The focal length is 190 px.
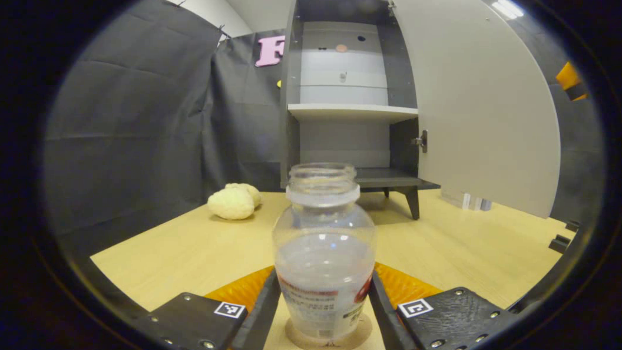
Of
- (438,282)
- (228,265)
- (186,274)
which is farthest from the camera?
(228,265)

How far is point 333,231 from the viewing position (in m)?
0.099

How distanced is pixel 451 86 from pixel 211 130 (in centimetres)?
119.3

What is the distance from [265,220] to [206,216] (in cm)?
21.4

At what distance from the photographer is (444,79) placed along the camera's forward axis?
28.2cm

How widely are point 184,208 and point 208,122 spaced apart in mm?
618

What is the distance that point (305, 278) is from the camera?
0.295 ft

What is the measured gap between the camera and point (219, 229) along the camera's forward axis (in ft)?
1.534

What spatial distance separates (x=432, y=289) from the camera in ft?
0.269

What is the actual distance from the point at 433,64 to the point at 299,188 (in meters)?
0.468

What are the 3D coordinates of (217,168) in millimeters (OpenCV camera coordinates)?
(-570, -41, 1043)

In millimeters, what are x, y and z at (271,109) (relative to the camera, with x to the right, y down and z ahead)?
(-241, -438, 1047)

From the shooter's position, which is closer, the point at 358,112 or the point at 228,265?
the point at 228,265

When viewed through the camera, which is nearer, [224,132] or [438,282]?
[438,282]

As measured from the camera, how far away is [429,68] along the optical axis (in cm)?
32.0

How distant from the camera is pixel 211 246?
0.366 m

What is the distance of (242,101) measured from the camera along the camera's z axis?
1.043m

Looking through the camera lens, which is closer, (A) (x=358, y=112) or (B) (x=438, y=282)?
(B) (x=438, y=282)

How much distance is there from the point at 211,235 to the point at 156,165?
646mm

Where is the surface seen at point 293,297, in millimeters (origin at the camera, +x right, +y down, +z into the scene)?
(-12, 90, 98)

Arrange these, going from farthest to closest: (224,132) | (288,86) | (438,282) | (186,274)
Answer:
(224,132) → (288,86) → (186,274) → (438,282)

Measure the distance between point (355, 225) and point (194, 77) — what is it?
4.473 ft

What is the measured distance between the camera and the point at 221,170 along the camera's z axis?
104.5 centimetres
